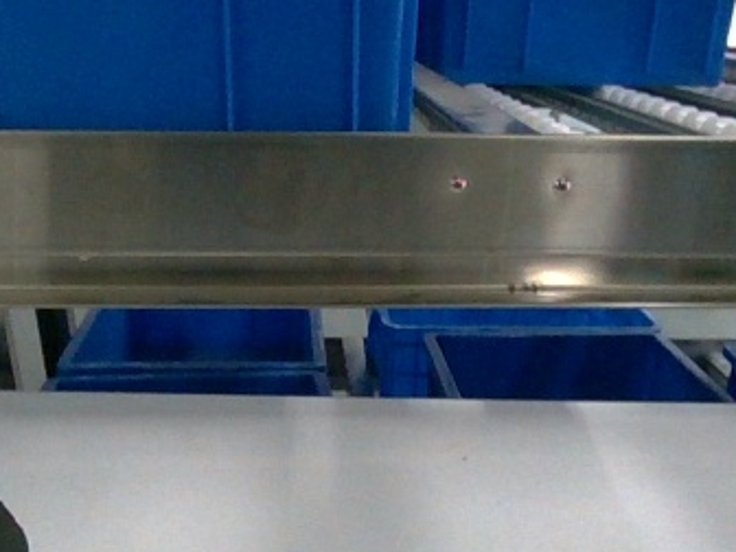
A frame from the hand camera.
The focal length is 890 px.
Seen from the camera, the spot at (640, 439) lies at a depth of 56 cm.
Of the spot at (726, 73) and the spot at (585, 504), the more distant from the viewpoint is the spot at (726, 73).
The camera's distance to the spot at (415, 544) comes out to 46 cm.
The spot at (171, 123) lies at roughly 49 cm from the camera.
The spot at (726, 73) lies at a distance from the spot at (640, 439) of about 68 cm.
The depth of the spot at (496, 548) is 46 cm.
